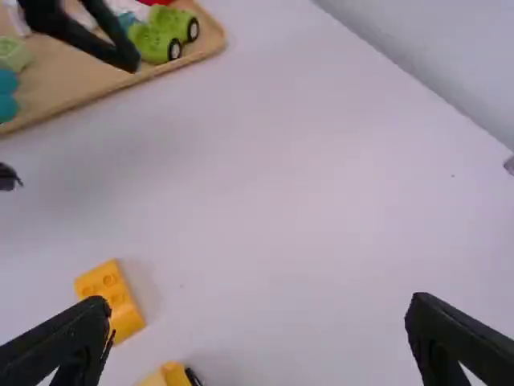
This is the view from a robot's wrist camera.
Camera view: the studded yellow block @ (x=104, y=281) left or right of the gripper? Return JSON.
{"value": "left"}
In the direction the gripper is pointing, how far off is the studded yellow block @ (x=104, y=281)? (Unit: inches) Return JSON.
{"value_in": 4.5}
